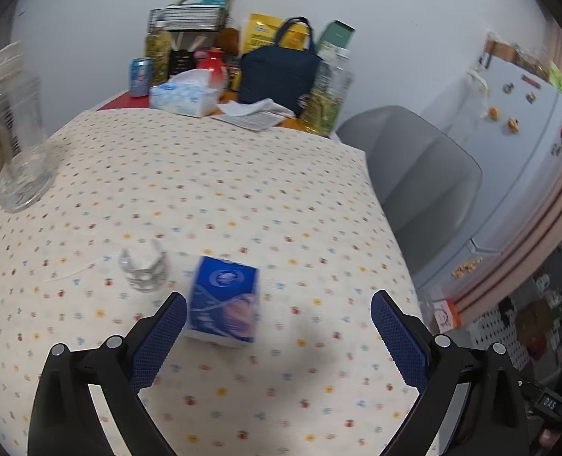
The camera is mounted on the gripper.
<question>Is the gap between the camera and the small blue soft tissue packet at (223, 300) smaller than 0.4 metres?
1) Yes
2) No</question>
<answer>1)</answer>
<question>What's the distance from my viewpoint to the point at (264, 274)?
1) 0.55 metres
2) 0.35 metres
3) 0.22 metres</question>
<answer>3)</answer>
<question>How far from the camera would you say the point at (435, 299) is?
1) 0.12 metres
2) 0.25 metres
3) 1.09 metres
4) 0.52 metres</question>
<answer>3)</answer>
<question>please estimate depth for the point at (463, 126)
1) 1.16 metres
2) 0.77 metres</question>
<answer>2)</answer>
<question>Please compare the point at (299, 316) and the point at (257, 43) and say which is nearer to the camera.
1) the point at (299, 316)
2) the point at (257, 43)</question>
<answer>1)</answer>
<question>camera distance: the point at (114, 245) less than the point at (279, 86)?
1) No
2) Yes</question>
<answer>2)</answer>
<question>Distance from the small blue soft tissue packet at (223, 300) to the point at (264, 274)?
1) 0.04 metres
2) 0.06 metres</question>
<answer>2)</answer>
